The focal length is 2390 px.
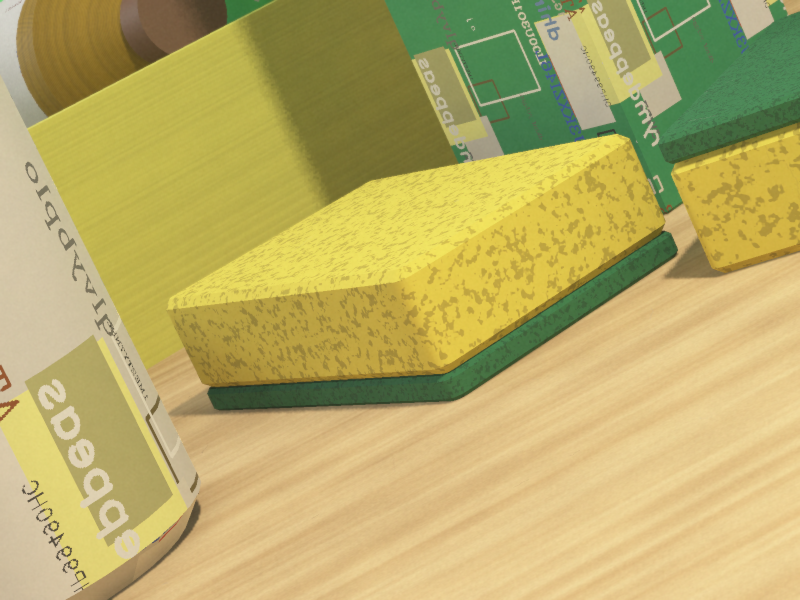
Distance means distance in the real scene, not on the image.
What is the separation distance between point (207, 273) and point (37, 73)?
0.105m

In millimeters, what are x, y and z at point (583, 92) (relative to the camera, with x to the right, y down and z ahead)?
(44, -50, 573)

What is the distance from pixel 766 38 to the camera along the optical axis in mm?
548

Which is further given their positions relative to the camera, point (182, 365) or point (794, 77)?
point (182, 365)

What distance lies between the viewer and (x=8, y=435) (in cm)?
45.8

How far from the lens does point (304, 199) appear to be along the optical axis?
0.705 m

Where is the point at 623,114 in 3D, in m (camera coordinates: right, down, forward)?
(0.053, -0.044, 0.568)

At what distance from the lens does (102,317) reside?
0.482 m

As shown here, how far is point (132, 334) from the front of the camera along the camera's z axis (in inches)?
26.48

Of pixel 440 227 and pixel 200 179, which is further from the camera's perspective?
pixel 200 179

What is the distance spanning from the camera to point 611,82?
56.6 cm

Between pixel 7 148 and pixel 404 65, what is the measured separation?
272mm

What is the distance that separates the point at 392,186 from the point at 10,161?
0.468 ft

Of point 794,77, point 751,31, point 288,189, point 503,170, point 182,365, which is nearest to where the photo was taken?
point 794,77

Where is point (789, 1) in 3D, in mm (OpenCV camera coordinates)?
(127, -97, 781)

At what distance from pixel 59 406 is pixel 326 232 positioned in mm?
123

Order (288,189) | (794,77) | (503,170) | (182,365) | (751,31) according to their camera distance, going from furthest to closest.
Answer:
(288,189)
(182,365)
(751,31)
(503,170)
(794,77)

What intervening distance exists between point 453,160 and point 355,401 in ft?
0.712

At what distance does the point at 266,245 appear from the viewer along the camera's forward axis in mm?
591

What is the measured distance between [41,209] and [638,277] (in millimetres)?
134

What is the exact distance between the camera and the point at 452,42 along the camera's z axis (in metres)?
0.597

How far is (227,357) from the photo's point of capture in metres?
0.567

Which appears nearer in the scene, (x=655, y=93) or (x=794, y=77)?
(x=794, y=77)
